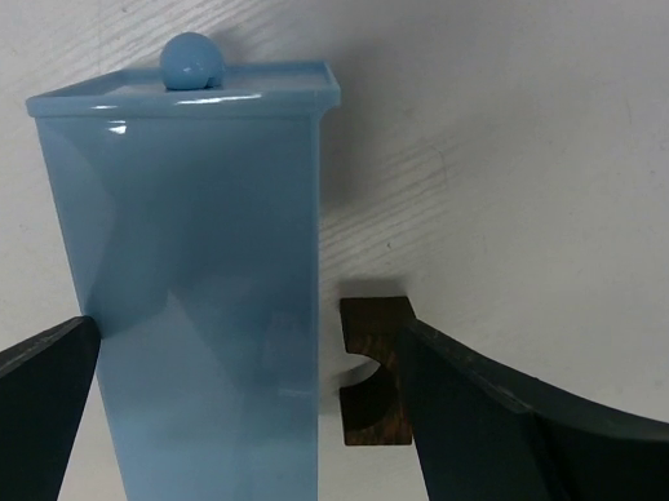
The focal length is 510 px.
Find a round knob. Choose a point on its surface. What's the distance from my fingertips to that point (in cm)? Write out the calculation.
Where the fingertips would meet: pixel (246, 328), depth ≈ 14.9 cm
Round knob: pixel (190, 56), depth ≈ 14.1 cm
Ahead = object depth - fingertip depth = 14.1 - 14.9 = -0.8 cm
Right of the fingertips ≈ -1.5 cm
Down from the fingertips ≈ -7.7 cm
Straight-line distance = √(ahead² + right² + down²) = √((-0.8)² + (-1.5)² + (-7.7)²) = 7.9 cm
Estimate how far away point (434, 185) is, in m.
0.20
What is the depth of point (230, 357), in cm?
15.2
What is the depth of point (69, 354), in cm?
13.0
